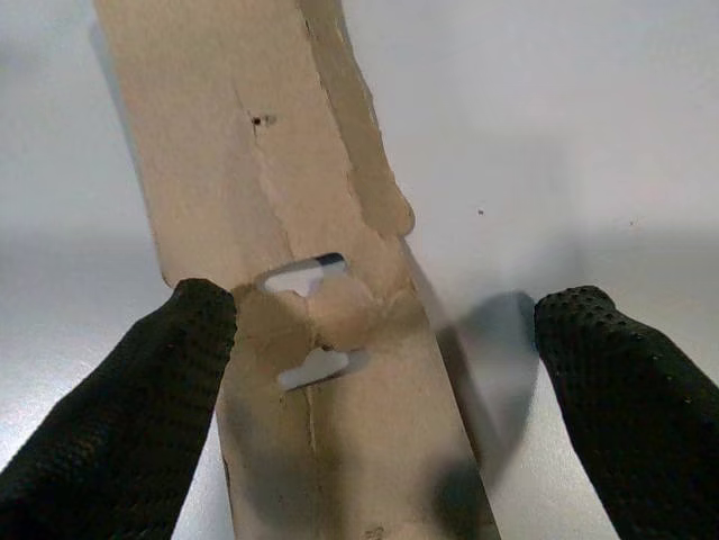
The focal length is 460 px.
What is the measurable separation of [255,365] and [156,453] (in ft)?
0.109

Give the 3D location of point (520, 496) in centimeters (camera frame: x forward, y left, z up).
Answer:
(10.1, -3.5, -5.0)

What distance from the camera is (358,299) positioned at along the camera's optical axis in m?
0.096

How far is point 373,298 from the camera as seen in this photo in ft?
0.313

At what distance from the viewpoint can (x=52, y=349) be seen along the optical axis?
107 mm

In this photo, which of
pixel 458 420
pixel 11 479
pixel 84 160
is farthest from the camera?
pixel 84 160

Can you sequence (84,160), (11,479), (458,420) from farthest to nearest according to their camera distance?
(84,160), (458,420), (11,479)

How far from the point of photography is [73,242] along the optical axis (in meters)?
0.109

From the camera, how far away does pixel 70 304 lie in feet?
0.362

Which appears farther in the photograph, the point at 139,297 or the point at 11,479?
the point at 139,297

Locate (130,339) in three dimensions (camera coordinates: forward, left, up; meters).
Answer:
(0.071, 0.036, -0.011)

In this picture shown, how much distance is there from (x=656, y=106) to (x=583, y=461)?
92 mm

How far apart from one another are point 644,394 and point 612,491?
0.016 m

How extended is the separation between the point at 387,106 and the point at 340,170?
0.098ft

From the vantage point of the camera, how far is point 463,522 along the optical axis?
87 millimetres

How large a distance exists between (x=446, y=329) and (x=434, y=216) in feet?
0.089

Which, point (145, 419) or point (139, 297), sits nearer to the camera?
point (145, 419)

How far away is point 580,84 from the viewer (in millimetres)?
118

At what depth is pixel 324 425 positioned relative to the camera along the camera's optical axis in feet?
0.306

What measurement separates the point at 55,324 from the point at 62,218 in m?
0.026

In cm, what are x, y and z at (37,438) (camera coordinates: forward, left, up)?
(5.6, 4.0, -2.1)

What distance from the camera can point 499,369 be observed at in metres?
0.104
